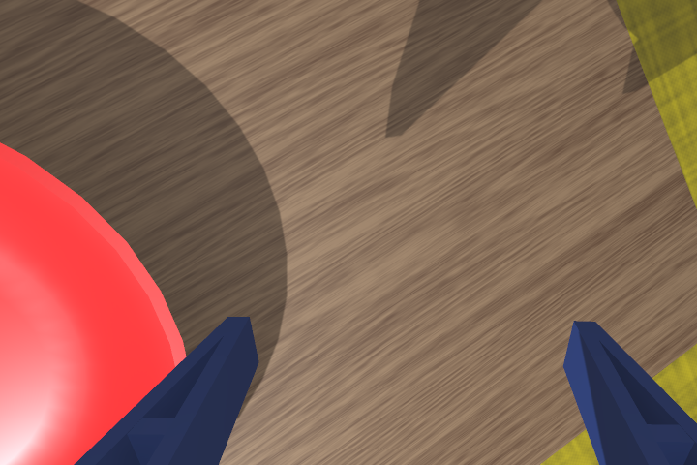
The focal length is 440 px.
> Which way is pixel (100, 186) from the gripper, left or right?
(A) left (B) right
(A)
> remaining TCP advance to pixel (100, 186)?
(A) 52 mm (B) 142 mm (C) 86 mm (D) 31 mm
(A)
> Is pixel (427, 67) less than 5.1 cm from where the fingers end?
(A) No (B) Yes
(A)
